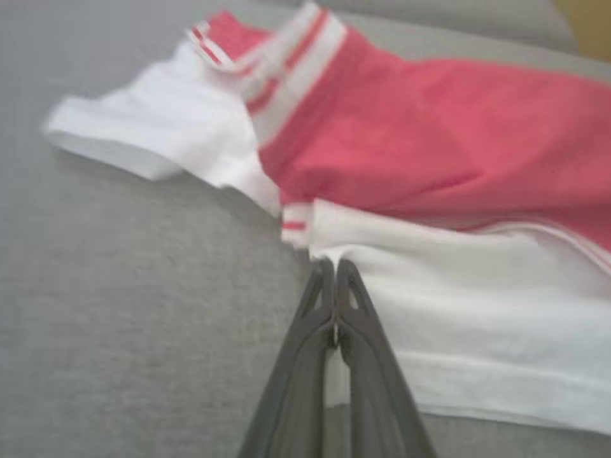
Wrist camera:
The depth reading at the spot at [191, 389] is 10.1 centimeters.
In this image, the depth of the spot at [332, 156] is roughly 10.9 centimeters.
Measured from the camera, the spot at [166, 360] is 10.5 centimeters away.
